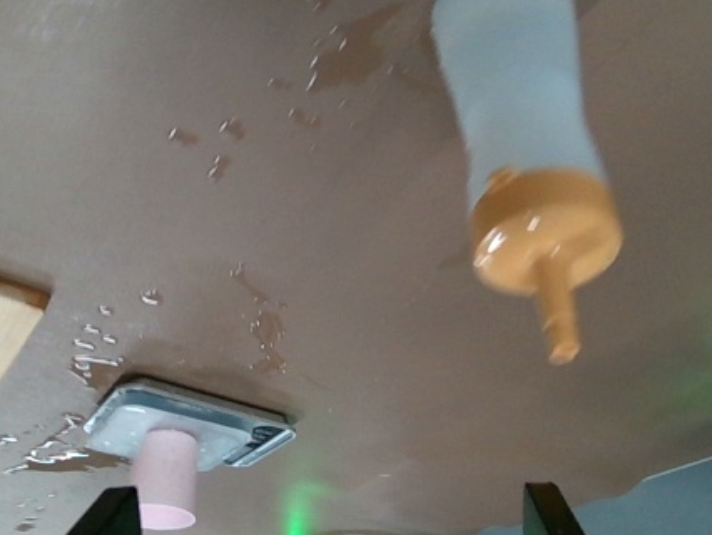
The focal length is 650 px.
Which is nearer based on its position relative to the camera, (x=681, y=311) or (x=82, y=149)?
(x=82, y=149)

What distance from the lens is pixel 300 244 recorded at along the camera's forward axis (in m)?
0.492

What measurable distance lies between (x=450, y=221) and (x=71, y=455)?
2.218 feet

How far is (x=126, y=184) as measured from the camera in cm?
44.3

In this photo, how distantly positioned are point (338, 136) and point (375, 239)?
107 millimetres

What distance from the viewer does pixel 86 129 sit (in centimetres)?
40.4

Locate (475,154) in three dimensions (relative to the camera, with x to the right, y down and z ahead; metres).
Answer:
(0.051, -0.048, 0.271)

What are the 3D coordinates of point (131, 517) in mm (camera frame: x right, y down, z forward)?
(-50, 56, 147)

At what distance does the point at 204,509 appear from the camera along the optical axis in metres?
1.072

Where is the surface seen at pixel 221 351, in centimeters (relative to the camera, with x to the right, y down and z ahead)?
(-12.9, 8.1, 62.9)

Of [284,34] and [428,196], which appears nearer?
[284,34]

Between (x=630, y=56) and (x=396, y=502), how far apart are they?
2.733 feet

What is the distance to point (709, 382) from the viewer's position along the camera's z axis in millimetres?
663

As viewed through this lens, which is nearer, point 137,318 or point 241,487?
point 137,318

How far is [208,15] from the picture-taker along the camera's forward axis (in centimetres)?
33.7

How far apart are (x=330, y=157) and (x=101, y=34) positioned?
150 mm

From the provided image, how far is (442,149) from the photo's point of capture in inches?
16.08

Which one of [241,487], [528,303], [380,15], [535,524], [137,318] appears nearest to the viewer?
[535,524]

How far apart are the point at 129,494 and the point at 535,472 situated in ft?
2.764

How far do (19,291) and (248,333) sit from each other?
0.193 metres

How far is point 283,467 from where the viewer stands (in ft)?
2.946

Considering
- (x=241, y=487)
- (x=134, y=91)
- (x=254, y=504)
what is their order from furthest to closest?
(x=254, y=504) > (x=241, y=487) > (x=134, y=91)

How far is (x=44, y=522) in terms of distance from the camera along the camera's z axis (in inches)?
45.69
